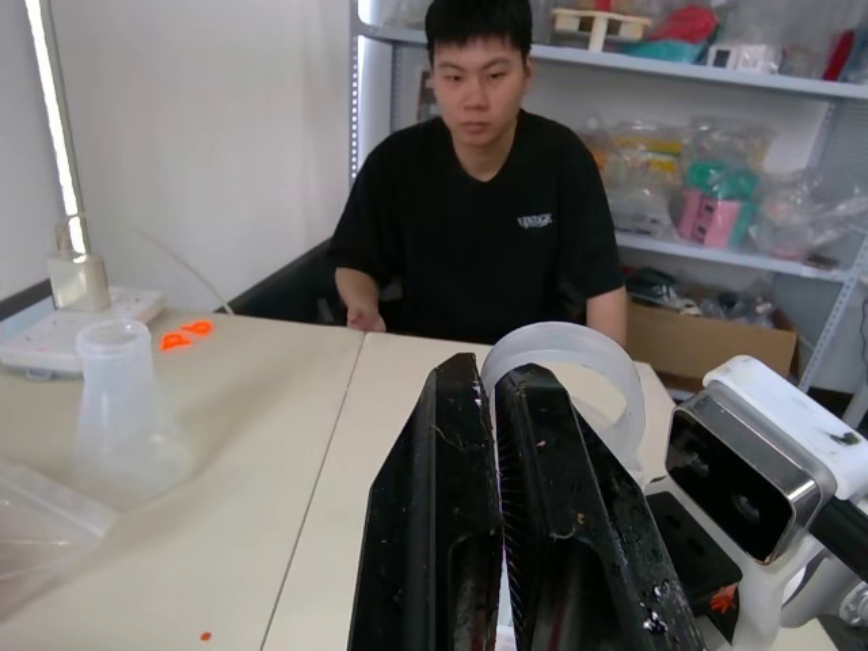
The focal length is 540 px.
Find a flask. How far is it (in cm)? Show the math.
Pixel: (121, 407)
Edges: (91, 325), (145, 500)
Apparent size = √((145 - 91)² + (500 - 325)²) = 183 px
Actual size ≈ 14.2 cm
Distance from the camera = focal length · actual size / apparent size = 540 · 14.2 / 183 = 41.9 cm
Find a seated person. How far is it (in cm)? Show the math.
Pixel: (475, 219)
Edges: (360, 170), (598, 173)
Apparent size = √((598 - 360)² + (173 - 170)²) = 238 px
Actual size ≈ 43.4 cm
Distance from the camera = focal length · actual size / apparent size = 540 · 43.4 / 238 = 98.5 cm
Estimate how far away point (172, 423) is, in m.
0.449
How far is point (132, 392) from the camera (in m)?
0.399
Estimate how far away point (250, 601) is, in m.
0.351
